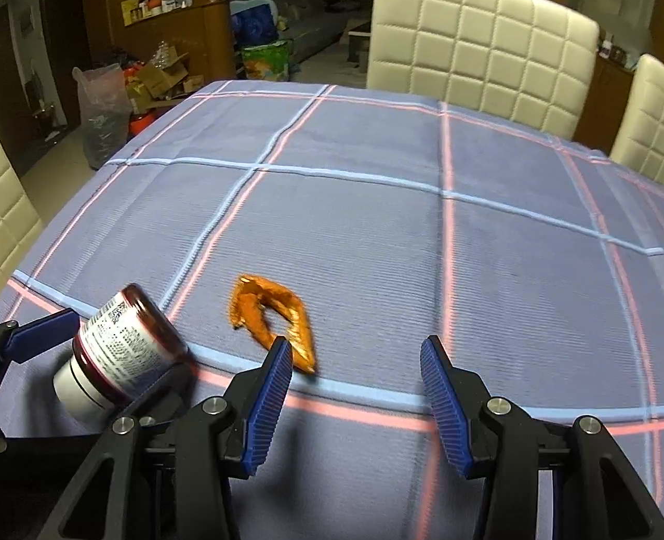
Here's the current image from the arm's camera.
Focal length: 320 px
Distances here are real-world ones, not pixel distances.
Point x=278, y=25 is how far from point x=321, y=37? 1.170 metres
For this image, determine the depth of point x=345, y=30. 3.492 metres
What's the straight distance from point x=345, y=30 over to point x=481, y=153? 4.495 metres
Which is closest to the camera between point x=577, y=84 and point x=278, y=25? Point x=577, y=84
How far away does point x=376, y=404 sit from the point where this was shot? 0.138 metres
